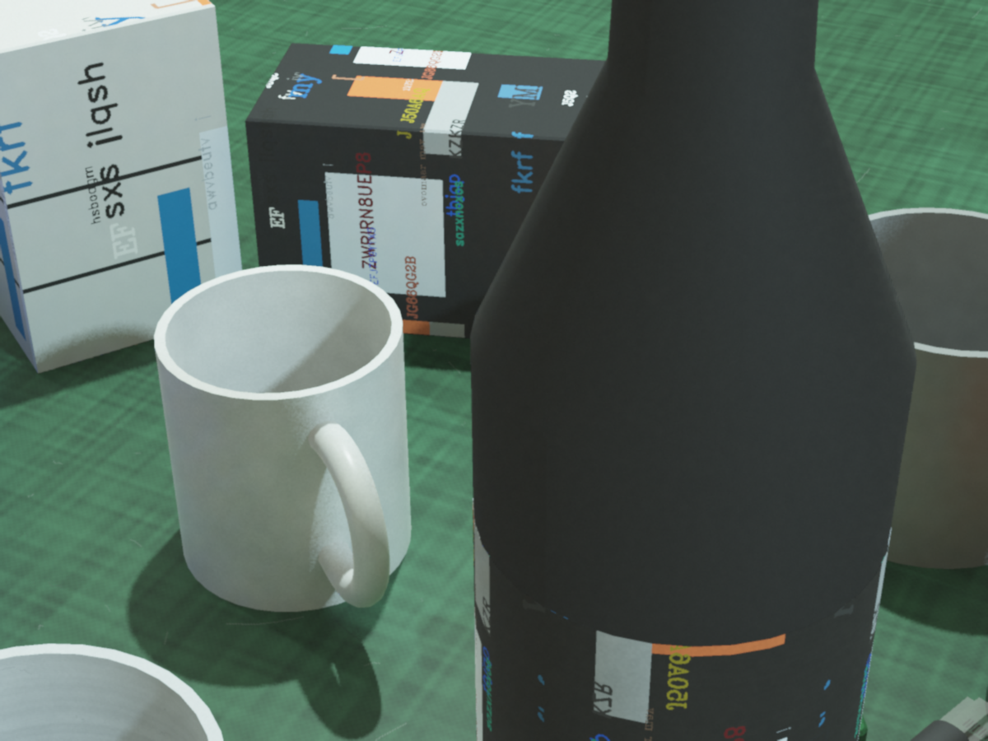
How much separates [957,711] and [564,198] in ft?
0.830

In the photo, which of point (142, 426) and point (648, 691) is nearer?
point (648, 691)

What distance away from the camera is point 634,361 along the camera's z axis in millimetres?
267

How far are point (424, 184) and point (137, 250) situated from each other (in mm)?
105

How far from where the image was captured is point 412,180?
0.604m

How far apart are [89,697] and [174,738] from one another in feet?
0.075

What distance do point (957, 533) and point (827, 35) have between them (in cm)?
40.1

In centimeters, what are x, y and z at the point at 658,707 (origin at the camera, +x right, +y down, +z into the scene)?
(2.8, 5.7, 29.7)

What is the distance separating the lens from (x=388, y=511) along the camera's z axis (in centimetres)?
51.8

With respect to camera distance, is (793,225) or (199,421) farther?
(199,421)

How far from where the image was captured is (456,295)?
2.061 ft

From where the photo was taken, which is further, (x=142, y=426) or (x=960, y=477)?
(x=142, y=426)

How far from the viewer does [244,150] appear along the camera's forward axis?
0.764 metres

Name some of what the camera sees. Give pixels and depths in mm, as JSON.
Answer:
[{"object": "mug", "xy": [287, 443], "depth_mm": 483}]

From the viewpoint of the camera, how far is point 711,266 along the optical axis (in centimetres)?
26.2

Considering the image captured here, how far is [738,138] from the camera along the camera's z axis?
25.9 centimetres

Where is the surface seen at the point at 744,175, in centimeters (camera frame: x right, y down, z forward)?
(3.7, -2.9, 26.0)

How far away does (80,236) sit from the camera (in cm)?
60.2
